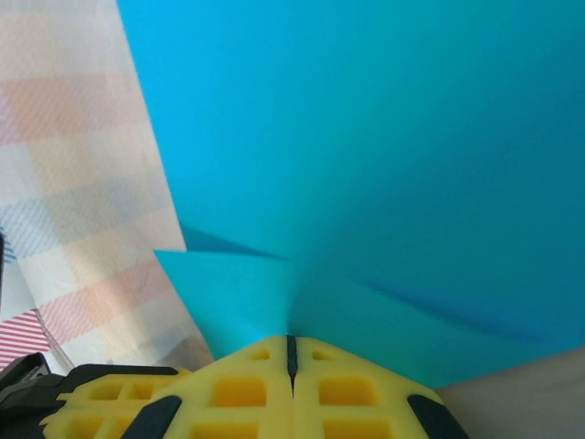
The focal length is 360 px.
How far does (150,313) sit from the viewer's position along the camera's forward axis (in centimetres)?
16.9

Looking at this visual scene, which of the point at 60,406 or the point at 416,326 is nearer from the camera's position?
the point at 416,326

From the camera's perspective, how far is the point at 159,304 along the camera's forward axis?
156 mm

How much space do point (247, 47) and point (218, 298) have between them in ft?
0.237

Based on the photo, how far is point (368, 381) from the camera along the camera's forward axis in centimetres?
6.8

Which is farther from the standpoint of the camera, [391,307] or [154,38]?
[154,38]

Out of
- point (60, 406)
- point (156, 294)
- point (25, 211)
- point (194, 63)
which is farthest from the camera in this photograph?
point (25, 211)

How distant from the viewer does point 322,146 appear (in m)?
0.063

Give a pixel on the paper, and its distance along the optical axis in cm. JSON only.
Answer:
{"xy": [384, 137], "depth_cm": 5.4}

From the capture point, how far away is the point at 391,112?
0.052 m

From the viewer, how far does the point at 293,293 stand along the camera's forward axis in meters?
0.084

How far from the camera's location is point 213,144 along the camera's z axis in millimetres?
84

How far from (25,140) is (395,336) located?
0.846ft

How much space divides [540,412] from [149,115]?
11.0 centimetres

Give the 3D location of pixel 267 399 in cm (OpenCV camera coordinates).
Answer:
(-0.4, 3.1, 6.3)

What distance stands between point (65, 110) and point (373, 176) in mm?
153

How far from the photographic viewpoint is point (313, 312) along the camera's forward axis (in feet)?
0.267

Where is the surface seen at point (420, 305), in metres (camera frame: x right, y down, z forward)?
(0.023, 0.014, 0.061)
